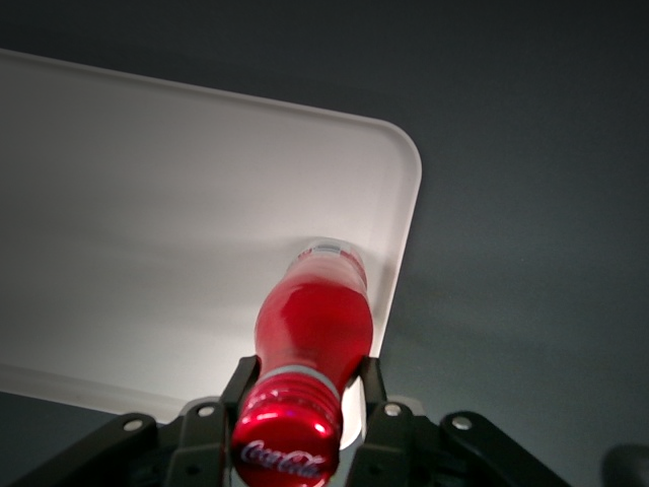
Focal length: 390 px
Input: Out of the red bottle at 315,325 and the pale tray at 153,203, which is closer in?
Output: the red bottle
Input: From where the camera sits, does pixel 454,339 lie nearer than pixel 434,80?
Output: no
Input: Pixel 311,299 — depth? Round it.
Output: 7in
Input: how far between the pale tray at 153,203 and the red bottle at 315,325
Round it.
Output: 8in
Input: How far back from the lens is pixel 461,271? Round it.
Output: 12in
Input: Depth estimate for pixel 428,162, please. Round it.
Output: 11in
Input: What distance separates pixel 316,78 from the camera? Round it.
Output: 11in
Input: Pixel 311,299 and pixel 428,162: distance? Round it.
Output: 6in
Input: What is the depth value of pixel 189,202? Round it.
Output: 11in
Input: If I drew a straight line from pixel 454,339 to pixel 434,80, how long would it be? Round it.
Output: 8in
